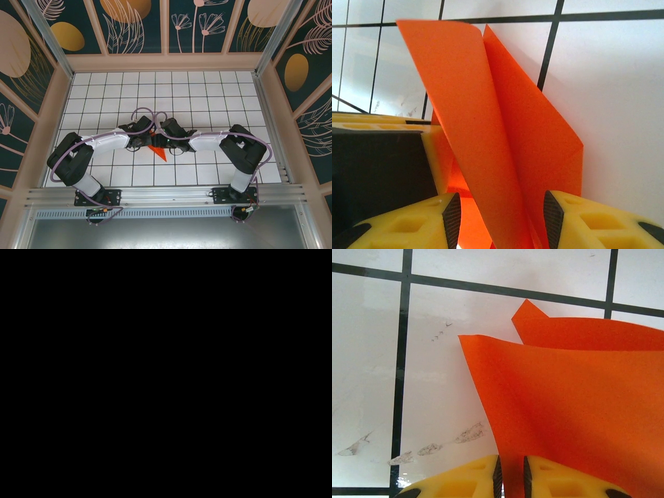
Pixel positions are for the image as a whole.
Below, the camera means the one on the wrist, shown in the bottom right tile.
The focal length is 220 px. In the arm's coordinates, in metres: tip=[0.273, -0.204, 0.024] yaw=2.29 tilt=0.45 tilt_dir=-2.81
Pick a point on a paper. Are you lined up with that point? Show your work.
Paper: at (584, 405)
Where the gripper would land: (507, 451)
Error right in the picture ≈ 0.040 m
Error up in the picture ≈ 0.022 m
Picture right, in the arm's axes = (cos(yaw), sin(yaw)) = (cos(2.29), sin(2.29)) = (-0.659, 0.752)
Picture up, in the arm's axes = (-sin(yaw), cos(yaw)) = (-0.752, -0.659)
Move = error right · picture right + error up · picture up = 0.040 · (-0.659, 0.752) + 0.022 · (-0.752, -0.659) = (-0.043, 0.016) m
Goal = tip + move = (0.273, -0.204) + (-0.043, 0.016) = (0.230, -0.188) m
Distance to move = √((-0.043)² + 0.016²) = 0.046 m
Lined up (within 0.02 m)? 0.046 ≥ 0.02, so no
